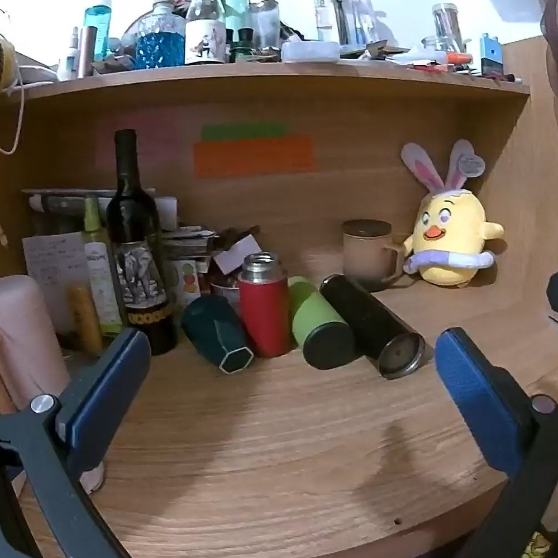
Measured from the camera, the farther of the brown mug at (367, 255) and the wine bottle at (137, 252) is the brown mug.
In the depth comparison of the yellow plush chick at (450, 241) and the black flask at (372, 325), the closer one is the black flask.
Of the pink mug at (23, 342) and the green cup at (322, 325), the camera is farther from the green cup.
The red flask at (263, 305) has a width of 2.4 in.
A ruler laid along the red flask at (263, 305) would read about 5.4 in.
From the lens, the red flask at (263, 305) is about 16.0 in away.
